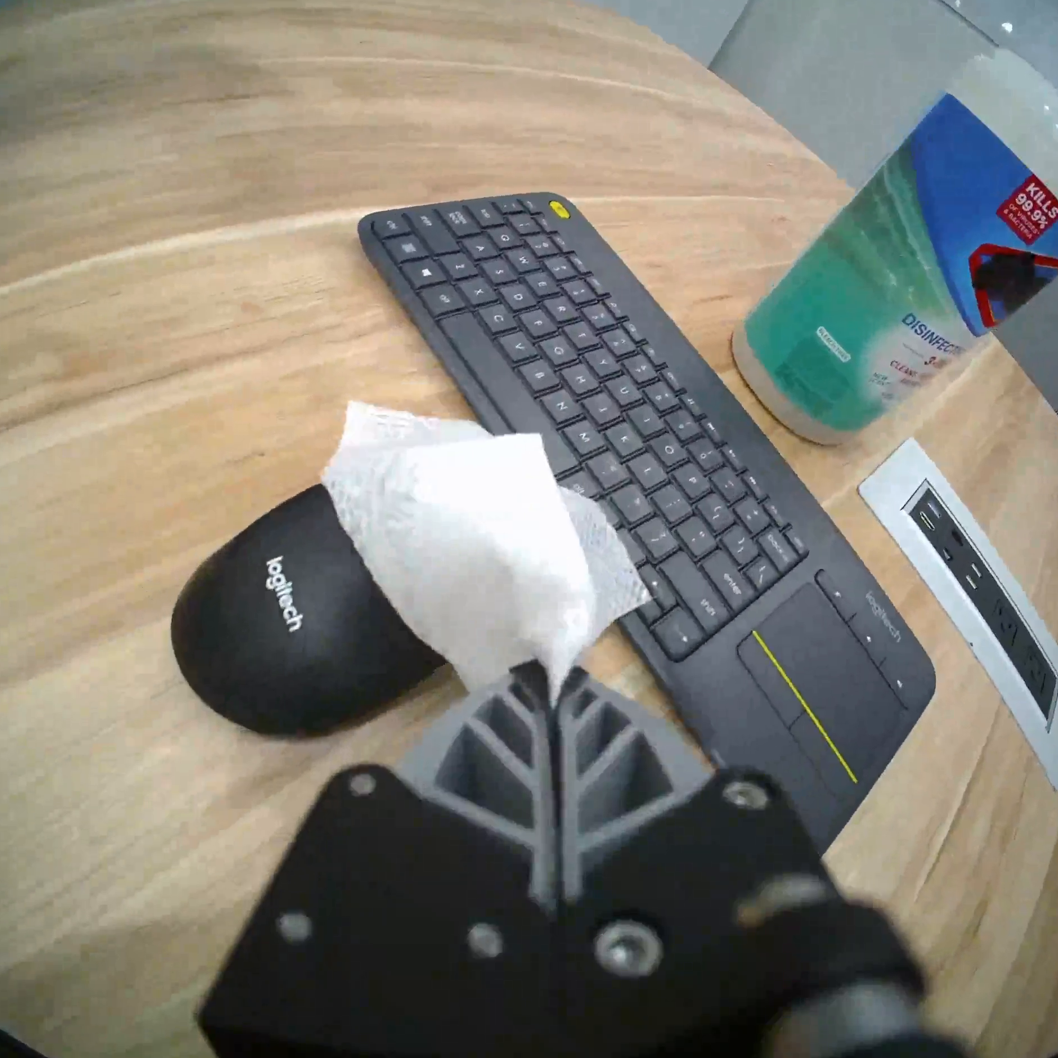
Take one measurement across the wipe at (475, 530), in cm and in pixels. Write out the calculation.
Actual span ≈ 5.0 cm
Edges: (390, 602), (549, 469)
Span in the image = √((549 - 390)² + (602 - 469)²) = 207 px
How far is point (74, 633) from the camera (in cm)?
14.3
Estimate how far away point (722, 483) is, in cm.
25.3
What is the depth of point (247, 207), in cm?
24.6
